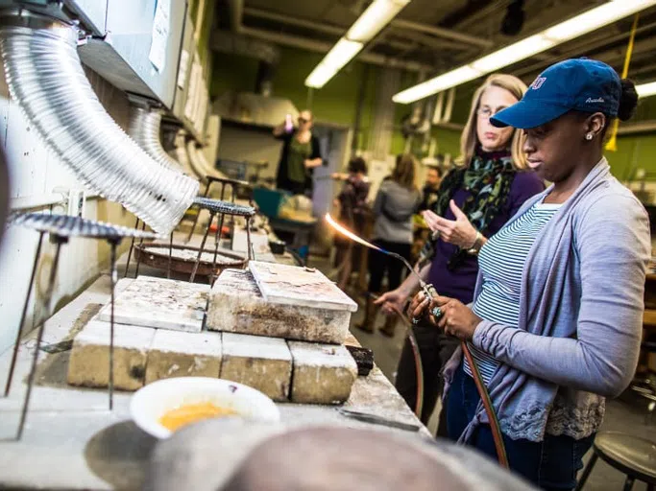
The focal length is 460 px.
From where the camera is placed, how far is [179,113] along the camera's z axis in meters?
2.82

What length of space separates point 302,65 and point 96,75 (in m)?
7.19

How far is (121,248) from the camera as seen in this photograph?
2.50 meters

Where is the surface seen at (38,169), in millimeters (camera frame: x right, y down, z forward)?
(-741, -196, 1168)

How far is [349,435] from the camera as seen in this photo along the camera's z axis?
0.54 metres

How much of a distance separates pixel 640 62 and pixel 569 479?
703cm

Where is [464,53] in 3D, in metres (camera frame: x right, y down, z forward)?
(2.19, -3.10, 7.42)

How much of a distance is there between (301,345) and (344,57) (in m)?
4.95

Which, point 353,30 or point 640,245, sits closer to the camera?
point 640,245

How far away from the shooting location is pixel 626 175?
8428 millimetres

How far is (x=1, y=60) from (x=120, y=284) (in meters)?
0.60

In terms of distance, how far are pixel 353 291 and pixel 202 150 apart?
273 centimetres

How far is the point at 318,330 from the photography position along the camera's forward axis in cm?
103

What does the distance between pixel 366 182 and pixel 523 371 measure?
450 cm

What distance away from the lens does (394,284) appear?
187 inches

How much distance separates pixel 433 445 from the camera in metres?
0.59

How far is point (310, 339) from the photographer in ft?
3.38

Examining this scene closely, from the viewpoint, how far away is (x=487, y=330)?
1107 mm

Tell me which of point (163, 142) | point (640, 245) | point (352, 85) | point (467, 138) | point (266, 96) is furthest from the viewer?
point (352, 85)

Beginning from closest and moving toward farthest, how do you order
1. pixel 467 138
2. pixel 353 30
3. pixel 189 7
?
pixel 467 138 < pixel 189 7 < pixel 353 30

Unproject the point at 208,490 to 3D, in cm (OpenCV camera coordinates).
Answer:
(-13, 26, 49)

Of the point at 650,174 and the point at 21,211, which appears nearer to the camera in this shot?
the point at 21,211

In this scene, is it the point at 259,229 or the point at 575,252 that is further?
the point at 259,229
